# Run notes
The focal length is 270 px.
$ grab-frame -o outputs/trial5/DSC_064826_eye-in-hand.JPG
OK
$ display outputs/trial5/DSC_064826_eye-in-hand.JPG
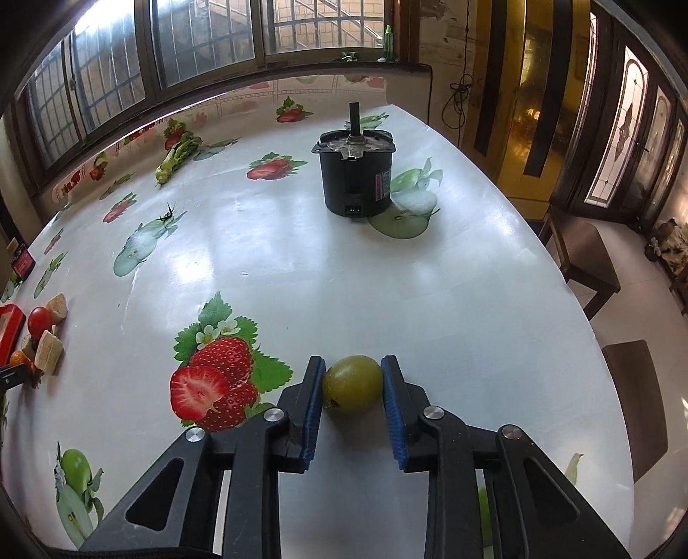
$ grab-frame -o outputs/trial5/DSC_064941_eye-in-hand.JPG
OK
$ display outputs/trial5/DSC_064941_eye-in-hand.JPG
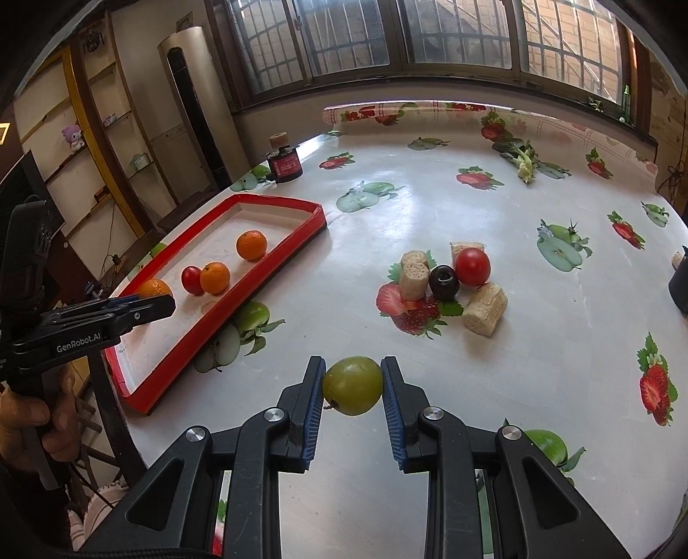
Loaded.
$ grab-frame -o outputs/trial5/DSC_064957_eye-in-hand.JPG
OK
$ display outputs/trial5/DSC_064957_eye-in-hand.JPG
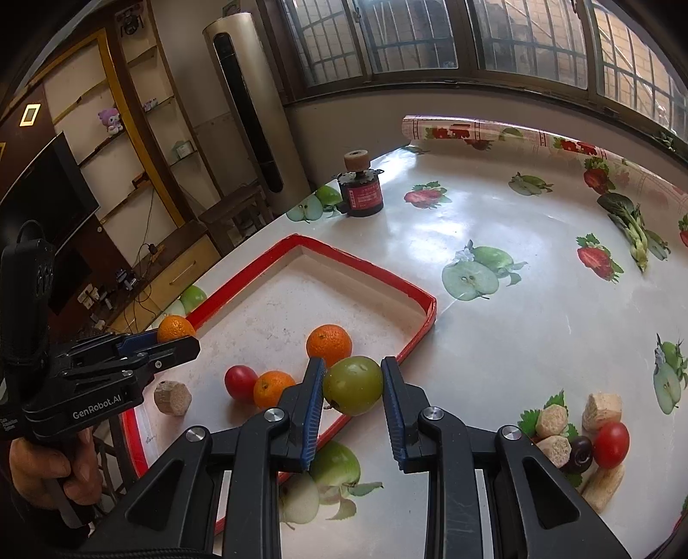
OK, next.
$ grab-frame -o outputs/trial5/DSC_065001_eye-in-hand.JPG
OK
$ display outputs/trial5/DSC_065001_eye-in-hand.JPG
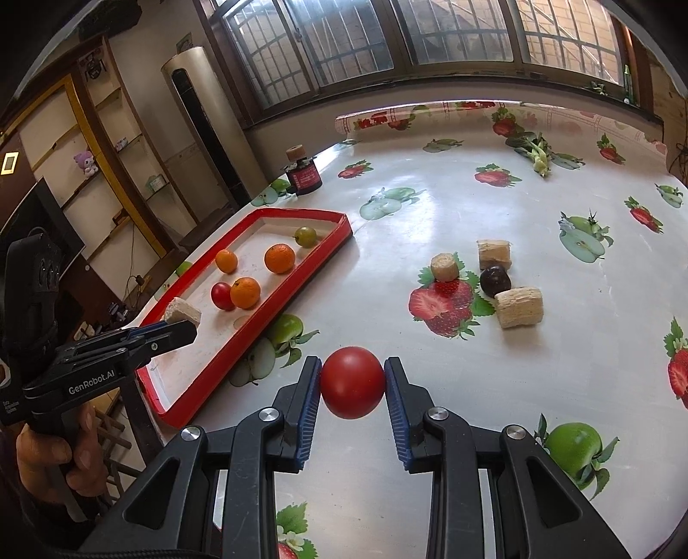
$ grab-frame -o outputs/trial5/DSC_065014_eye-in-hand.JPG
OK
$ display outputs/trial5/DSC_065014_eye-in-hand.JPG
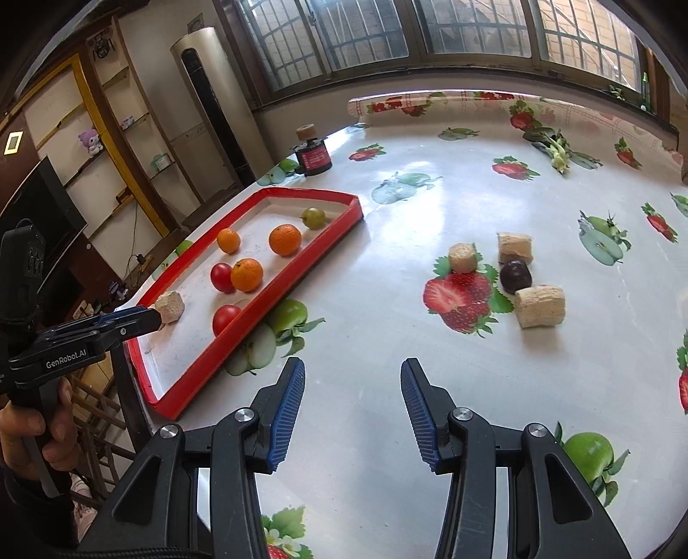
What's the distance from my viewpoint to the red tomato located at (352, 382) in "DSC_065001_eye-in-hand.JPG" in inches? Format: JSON {"answer_in": 4.1}
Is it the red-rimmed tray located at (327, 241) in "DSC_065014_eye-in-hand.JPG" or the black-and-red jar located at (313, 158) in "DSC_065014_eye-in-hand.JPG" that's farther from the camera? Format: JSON {"answer": "black-and-red jar"}
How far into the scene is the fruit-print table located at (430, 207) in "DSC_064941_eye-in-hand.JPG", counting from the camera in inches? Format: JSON {"answer_in": 12.2}
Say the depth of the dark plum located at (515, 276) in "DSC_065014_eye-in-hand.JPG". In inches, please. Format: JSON {"answer_in": 6.8}
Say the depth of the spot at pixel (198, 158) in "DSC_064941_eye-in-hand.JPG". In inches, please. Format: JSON {"answer_in": 67.5}
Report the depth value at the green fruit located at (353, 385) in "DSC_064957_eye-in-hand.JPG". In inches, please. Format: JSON {"answer_in": 4.0}
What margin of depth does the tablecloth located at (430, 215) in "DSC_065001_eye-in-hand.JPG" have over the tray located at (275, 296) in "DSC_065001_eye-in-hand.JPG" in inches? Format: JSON {"answer_in": 2.4}
